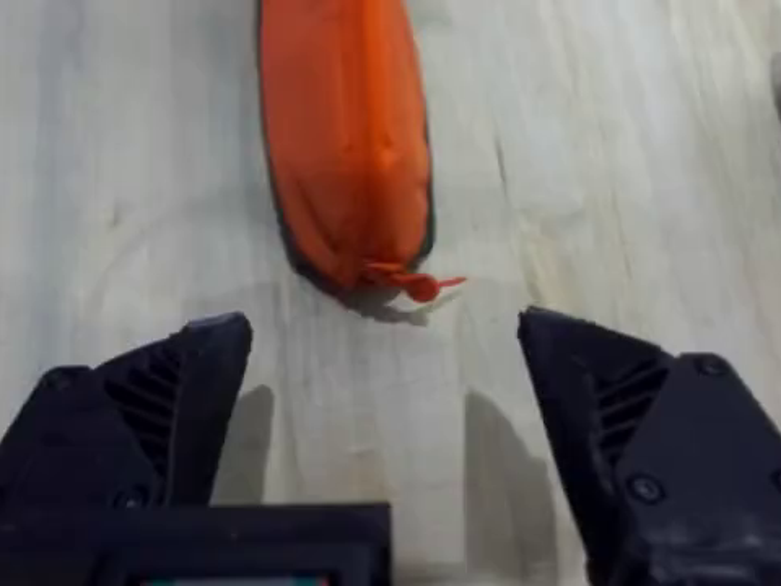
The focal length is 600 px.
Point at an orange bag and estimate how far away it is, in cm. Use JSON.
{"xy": [344, 100], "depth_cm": 23.8}
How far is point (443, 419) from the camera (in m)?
0.29
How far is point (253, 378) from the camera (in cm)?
28.8
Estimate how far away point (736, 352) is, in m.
0.33
